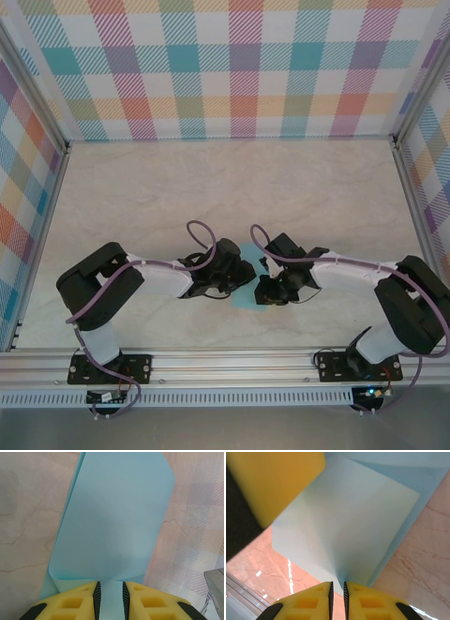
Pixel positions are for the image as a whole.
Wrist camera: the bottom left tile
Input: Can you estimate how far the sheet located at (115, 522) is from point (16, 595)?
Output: 6.6 cm
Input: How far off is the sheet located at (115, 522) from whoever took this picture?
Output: 9.3 cm
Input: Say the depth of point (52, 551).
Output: 6.8 cm
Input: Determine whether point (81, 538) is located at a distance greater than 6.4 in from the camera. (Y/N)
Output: N
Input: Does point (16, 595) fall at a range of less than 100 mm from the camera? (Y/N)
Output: Y
